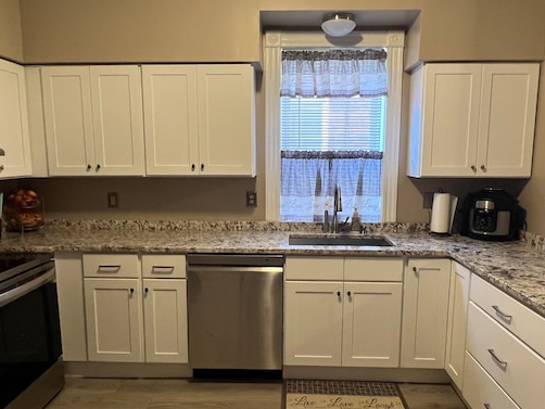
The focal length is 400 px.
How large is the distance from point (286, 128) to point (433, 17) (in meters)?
1.23

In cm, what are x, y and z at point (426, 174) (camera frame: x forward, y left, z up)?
(274, -105, 21)

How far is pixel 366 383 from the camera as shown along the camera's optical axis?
8.57 feet

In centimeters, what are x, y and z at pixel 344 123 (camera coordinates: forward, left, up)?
(308, -55, 62)

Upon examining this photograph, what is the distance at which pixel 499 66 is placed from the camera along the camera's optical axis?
261 cm

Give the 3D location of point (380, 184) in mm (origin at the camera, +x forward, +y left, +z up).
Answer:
(3103, -838, 150)

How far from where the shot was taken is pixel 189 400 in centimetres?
246

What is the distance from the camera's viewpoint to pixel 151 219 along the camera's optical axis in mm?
3147

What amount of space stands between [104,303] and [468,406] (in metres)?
2.30

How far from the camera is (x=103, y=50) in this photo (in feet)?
8.93

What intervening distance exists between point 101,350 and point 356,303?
5.58ft

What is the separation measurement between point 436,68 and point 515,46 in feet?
1.62

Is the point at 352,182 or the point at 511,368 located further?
the point at 352,182

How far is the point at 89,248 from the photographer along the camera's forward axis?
8.39 feet

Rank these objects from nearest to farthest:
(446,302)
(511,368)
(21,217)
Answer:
1. (511,368)
2. (446,302)
3. (21,217)

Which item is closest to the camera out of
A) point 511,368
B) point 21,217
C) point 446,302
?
point 511,368

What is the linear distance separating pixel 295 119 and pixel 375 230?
1.05 metres

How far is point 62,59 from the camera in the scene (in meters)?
2.74

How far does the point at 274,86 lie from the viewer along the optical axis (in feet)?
9.98

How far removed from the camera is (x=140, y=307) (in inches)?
103

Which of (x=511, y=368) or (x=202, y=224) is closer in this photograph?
(x=511, y=368)

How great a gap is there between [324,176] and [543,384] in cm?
195

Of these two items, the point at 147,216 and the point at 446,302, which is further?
the point at 147,216
